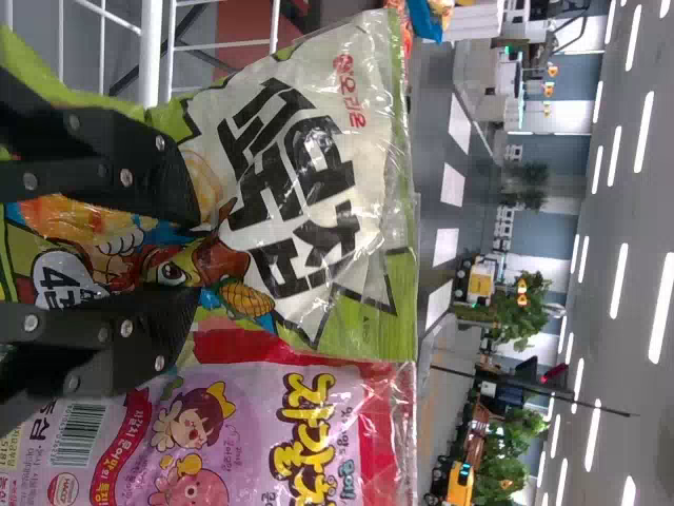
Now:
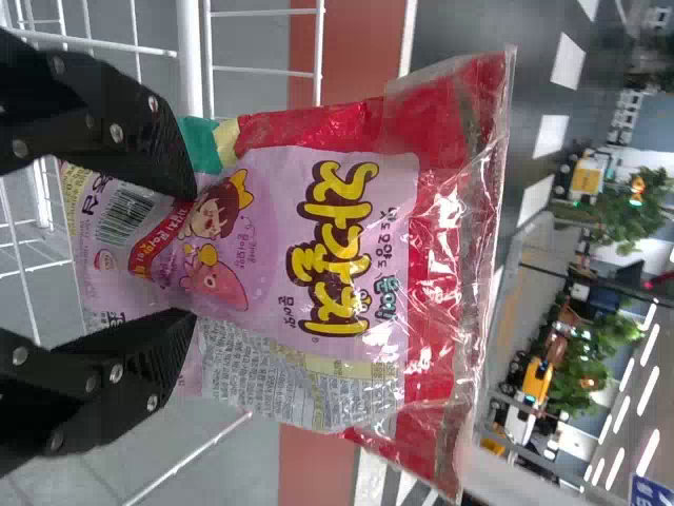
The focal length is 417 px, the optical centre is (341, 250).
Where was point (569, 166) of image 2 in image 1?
[464, 271]
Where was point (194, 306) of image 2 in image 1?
out of view
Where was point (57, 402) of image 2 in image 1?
on the gripper
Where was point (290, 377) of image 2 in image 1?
out of view
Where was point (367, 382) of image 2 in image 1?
out of view
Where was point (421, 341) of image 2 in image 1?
out of view
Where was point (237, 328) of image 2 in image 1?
out of view
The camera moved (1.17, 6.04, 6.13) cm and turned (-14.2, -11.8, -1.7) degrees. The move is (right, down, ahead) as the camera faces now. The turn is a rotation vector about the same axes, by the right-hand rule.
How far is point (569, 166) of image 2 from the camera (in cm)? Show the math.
Match in image 1: (464, 271)
Lens distortion: small
Corrected for the turn = (464, 271) rotated by (14.2, 11.8, 1.7) degrees = (570, 169)
Disparity in y = 169 - 166 = 3 px, too small to triangulate
Depth by eye ≈ 679.0 cm
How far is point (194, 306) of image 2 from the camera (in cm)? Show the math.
Match in image 1: out of view, so can't triangulate
Depth by eye ≈ 16.9 cm
